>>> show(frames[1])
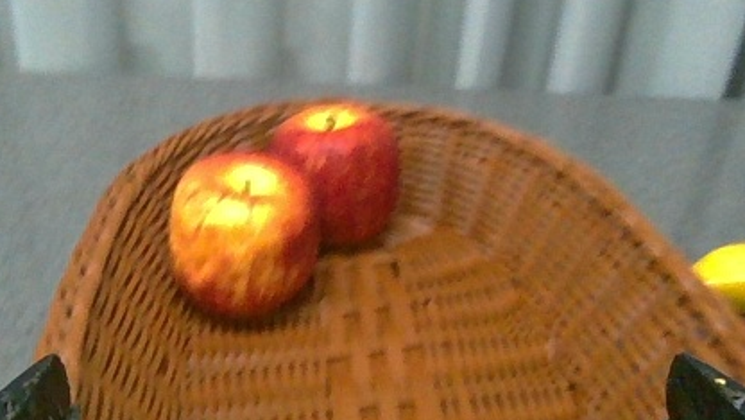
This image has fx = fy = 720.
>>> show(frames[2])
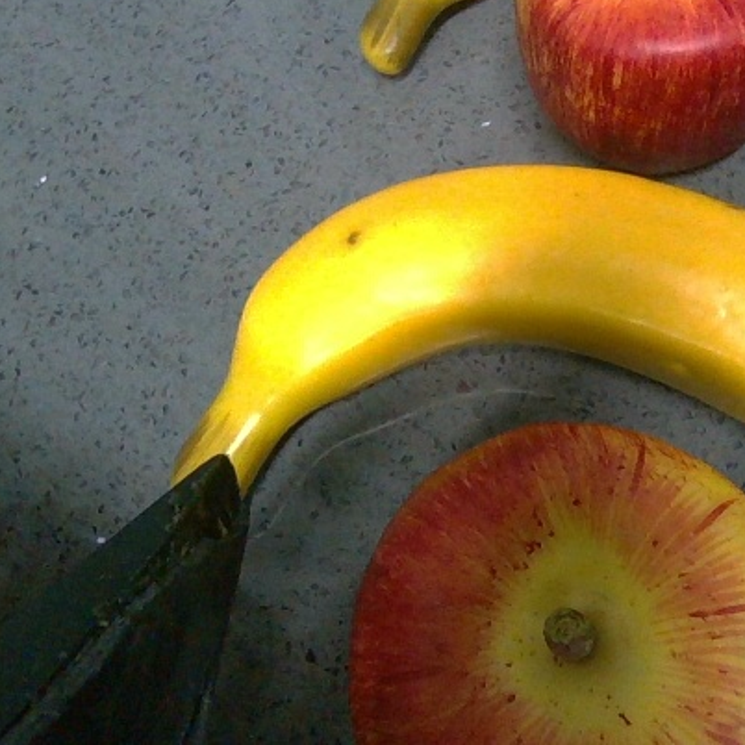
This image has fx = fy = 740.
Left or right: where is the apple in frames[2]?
right
